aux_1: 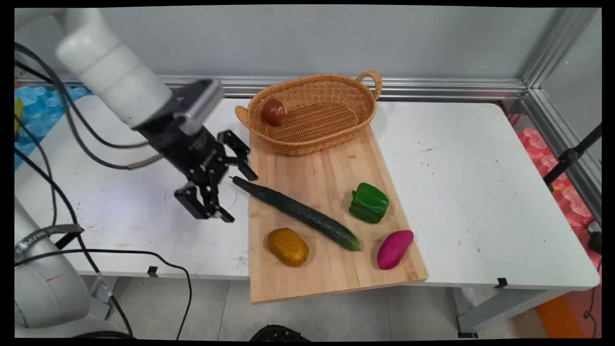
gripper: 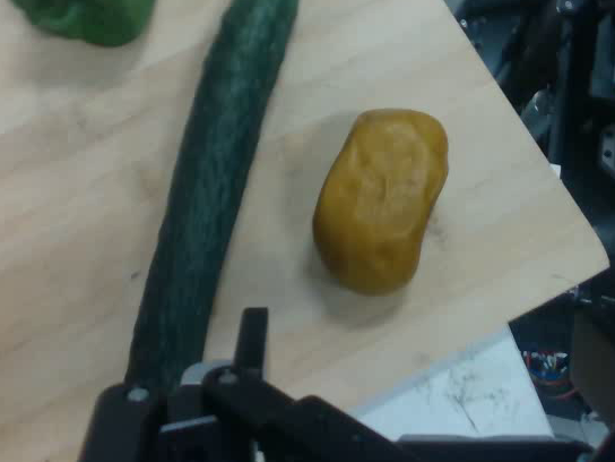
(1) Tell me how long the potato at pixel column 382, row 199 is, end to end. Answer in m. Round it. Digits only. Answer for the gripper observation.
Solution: 0.09
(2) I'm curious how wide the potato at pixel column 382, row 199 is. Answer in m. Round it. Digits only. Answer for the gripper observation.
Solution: 0.05
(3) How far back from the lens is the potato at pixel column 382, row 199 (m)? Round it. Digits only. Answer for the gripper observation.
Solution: 0.31
